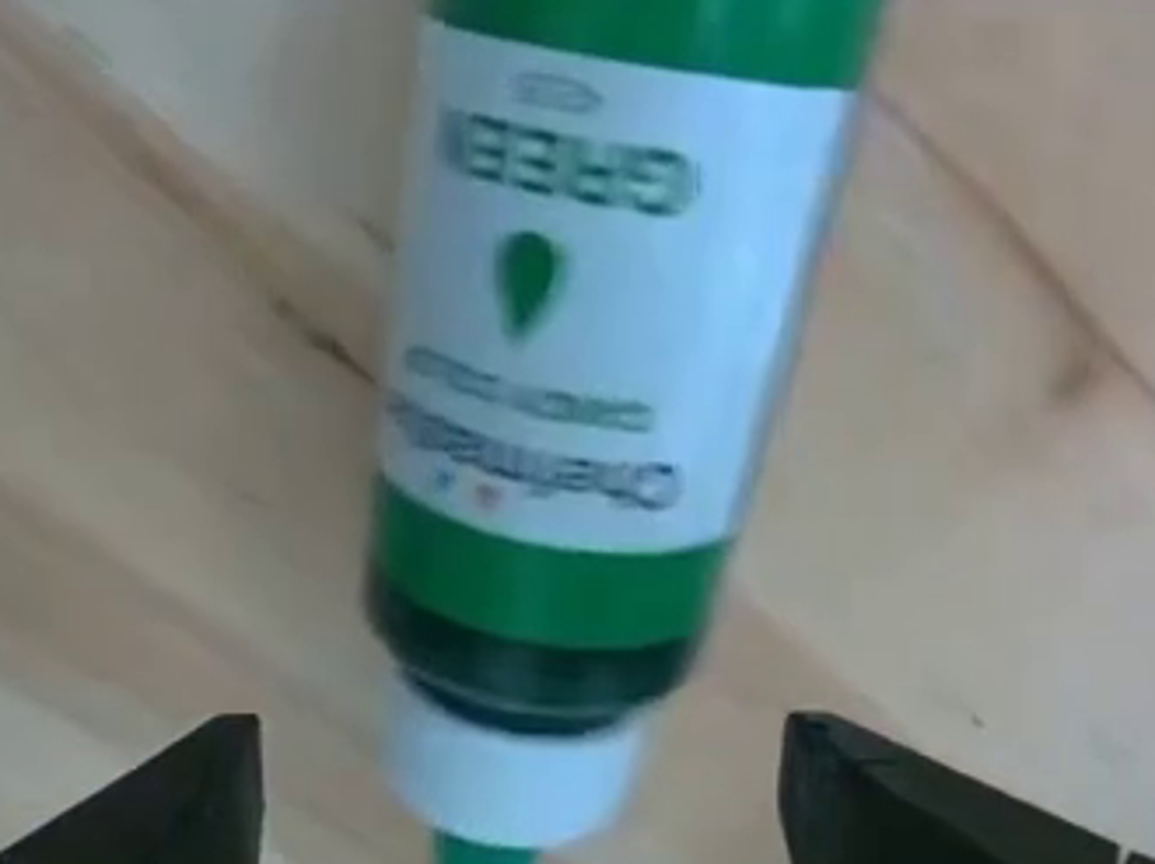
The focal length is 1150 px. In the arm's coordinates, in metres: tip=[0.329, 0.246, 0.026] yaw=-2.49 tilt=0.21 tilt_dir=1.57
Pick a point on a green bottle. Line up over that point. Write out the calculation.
Green bottle: at (603, 379)
Going straight down, the gripper lands at: (549, 774)
Gap right in the image ≈ 0.002 m
Gap up in the image ≈ 0.041 m
Image right, in the arm's axes = (cos(yaw), sin(yaw)) = (cos(-2.49), sin(-2.49)) = (-0.795, -0.606)
Image up, in the arm's axes = (-sin(yaw), cos(yaw)) = (0.606, -0.795)
Move = gap right × image right + gap up × image up = 0.002 × (-0.795, -0.606) + 0.041 × (0.606, -0.795) = (0.023, -0.034) m
Target = tip + move = (0.329, 0.246) + (0.023, -0.034) = (0.352, 0.212) m
Length of the move = √(0.023² + (-0.034)²) = 0.041 m
Lined up to begin with (within 0.02 m)? 0.041 ≥ 0.02, so no
